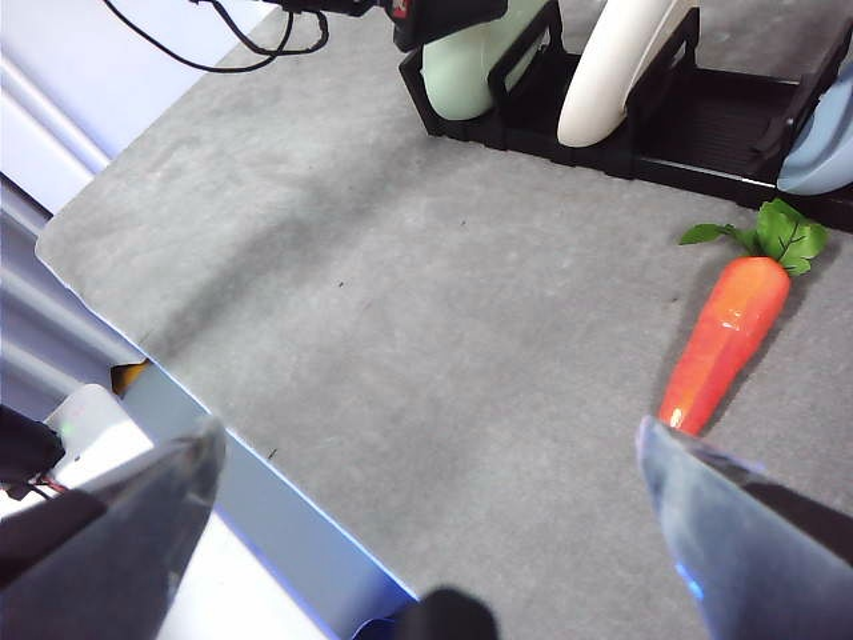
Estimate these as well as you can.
Prompt: Pushing the carrot at (727, 327) from its right side in the image, would it travel toward the edge or the middle of the photo?
Response: the middle

Prompt: If the robot turns its camera a little to the left, does the rack at (667, 134) move toward the middle of the view?
Response: no

